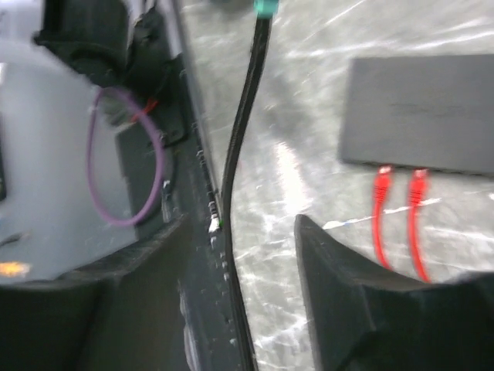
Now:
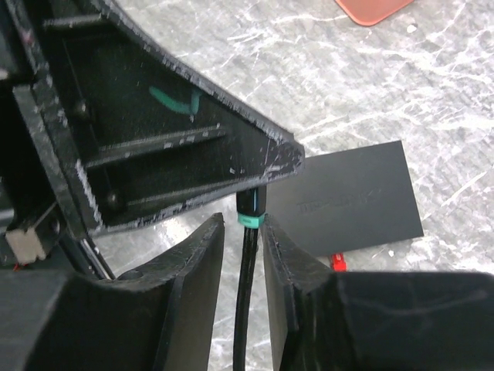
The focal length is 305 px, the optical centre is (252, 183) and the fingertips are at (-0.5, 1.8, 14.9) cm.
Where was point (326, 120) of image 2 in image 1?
[467, 25]
